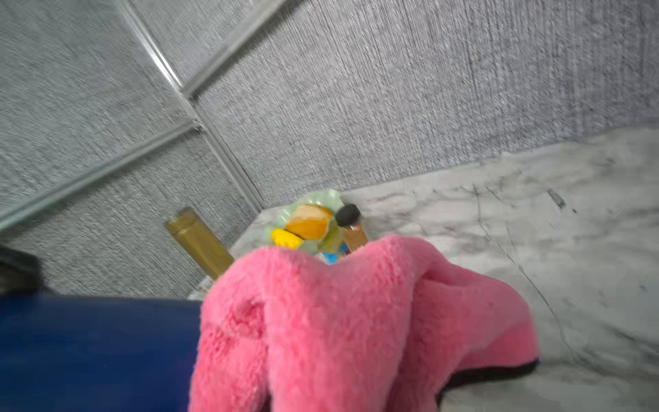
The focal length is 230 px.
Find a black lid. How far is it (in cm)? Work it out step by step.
Location: (348, 213)
Edges: (337, 223), (357, 208)
Size in the image = √((357 - 337)² + (223 - 208)²) = 25 px
Actual size ≈ 4.2 cm
Depth = focal length × actual size / size in the image = 230 × 4.2 / 25 = 38.6 cm
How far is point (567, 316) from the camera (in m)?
0.231
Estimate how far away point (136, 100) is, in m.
0.667
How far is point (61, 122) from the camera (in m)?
0.545
